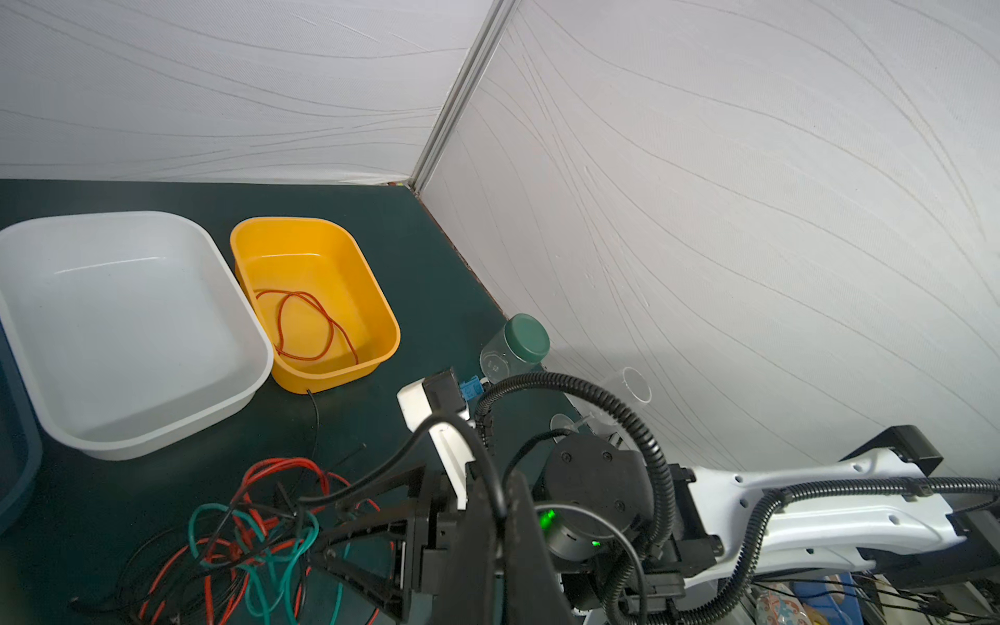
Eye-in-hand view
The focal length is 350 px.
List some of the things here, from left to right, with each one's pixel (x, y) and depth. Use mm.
1. white plastic bin: [130, 335]; 375 mm
2. yellow plastic bin: [328, 322]; 515 mm
3. clear jar with green lid: [523, 341]; 561 mm

